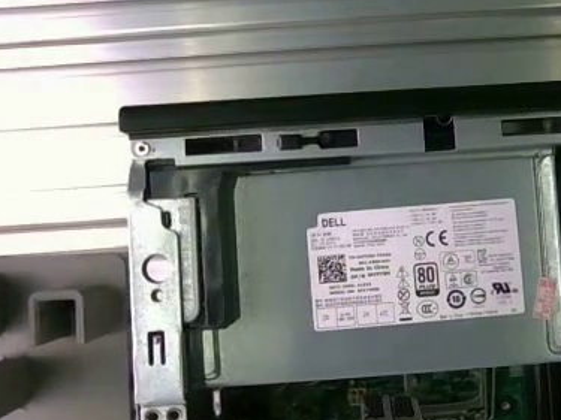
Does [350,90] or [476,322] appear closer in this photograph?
[476,322]

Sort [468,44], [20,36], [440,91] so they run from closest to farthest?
1. [440,91]
2. [468,44]
3. [20,36]

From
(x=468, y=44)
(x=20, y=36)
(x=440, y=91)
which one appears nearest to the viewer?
(x=440, y=91)

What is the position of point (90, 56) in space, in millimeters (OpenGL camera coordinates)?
(-121, 99, -394)

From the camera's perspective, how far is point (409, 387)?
34.1 centimetres

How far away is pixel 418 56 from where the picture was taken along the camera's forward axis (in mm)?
373

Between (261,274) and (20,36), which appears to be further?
(20,36)

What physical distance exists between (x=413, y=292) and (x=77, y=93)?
274 mm

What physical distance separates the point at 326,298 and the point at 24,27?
0.977 feet

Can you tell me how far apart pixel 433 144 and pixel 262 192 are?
64 millimetres

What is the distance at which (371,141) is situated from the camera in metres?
0.206

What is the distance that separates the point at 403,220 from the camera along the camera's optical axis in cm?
21.3

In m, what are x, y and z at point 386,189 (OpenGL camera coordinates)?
(0.039, 0.008, -0.214)

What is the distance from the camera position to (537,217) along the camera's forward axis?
20.9 centimetres

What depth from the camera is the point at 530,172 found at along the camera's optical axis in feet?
0.686

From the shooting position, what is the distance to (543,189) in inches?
8.21

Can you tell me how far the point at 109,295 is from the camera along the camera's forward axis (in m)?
0.373

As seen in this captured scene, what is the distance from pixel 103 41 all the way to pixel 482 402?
0.326 m

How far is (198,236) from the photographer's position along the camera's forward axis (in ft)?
0.684

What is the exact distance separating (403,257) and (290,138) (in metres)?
0.059

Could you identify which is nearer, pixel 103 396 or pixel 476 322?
pixel 476 322

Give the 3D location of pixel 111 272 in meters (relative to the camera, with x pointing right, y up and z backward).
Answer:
(-0.104, -0.039, -0.384)

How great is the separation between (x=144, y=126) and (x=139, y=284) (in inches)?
2.14
